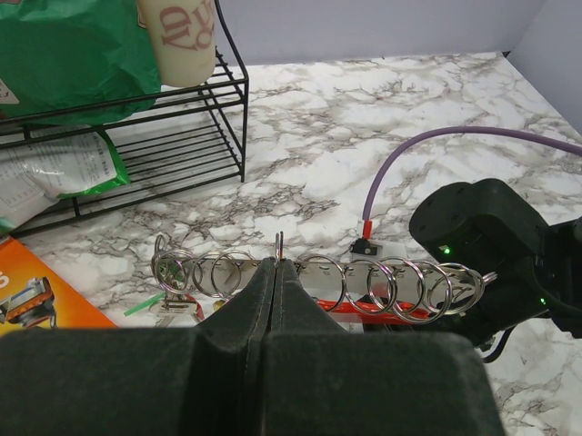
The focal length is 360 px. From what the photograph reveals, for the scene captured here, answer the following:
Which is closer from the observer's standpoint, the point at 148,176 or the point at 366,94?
the point at 148,176

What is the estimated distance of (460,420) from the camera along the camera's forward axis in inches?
1.13

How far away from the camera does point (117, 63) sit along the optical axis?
0.988 ft

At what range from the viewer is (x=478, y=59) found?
79.4 cm

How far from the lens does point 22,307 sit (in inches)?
13.93

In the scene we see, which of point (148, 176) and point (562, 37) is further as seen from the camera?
point (562, 37)

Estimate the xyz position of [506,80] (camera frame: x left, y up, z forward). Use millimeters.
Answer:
(-462, 309, 765)

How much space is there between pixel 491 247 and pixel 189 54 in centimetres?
32.2

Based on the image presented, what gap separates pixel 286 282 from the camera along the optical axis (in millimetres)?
115

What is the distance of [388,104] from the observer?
656mm

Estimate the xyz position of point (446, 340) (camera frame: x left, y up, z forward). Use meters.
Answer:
(-0.014, -0.011, 0.034)

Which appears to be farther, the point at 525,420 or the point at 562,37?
the point at 562,37

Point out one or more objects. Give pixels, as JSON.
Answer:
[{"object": "keyring", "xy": [364, 286]}]

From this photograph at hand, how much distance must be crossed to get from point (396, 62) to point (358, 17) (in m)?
0.132

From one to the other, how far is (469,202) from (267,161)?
1.123ft

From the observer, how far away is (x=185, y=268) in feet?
0.551

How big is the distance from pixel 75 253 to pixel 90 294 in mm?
58

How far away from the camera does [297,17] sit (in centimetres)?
62.0
